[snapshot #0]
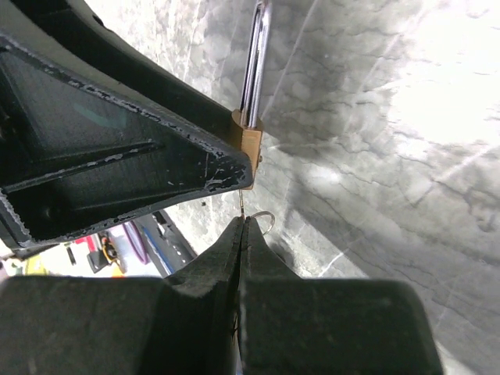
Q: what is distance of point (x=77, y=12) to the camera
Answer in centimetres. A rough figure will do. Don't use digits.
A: twelve centimetres
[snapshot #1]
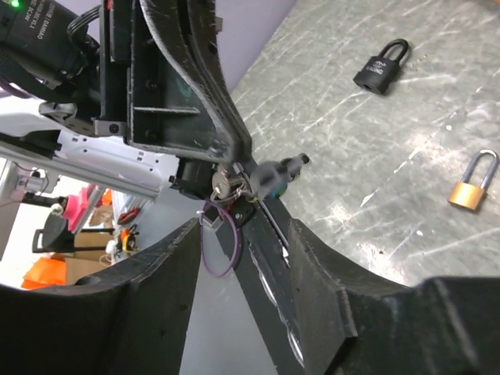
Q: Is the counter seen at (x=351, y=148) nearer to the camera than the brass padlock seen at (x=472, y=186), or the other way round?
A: the brass padlock
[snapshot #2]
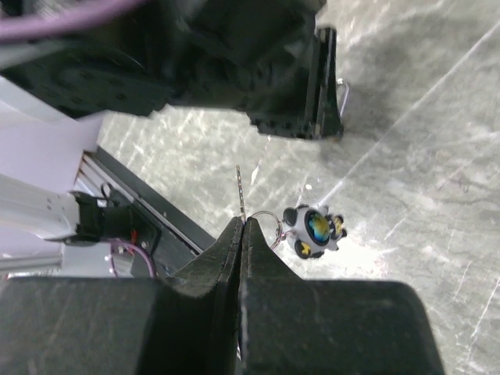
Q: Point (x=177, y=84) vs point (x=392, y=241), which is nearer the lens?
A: point (x=177, y=84)
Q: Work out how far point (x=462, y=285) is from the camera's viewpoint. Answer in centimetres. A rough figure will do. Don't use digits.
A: twenty-seven centimetres
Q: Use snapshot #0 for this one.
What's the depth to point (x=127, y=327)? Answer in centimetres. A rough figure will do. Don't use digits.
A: three centimetres
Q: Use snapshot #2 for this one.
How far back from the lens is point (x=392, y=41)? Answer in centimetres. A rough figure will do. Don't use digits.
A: thirty-three centimetres
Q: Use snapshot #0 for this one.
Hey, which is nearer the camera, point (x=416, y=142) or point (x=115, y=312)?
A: point (x=115, y=312)
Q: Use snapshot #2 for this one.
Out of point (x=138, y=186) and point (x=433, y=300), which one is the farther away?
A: point (x=138, y=186)
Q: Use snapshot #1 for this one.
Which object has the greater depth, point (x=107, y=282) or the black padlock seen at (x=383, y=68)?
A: the black padlock seen at (x=383, y=68)
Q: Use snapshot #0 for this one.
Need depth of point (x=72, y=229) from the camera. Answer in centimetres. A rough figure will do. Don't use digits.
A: eleven centimetres
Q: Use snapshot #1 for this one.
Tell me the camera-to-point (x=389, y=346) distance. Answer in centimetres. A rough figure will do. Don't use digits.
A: five centimetres
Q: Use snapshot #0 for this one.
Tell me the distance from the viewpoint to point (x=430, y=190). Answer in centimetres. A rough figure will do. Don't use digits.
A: ten centimetres
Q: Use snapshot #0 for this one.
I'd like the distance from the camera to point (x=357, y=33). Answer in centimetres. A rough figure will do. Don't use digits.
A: ten centimetres
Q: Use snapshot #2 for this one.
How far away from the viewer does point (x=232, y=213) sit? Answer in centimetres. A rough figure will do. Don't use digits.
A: forty-five centimetres
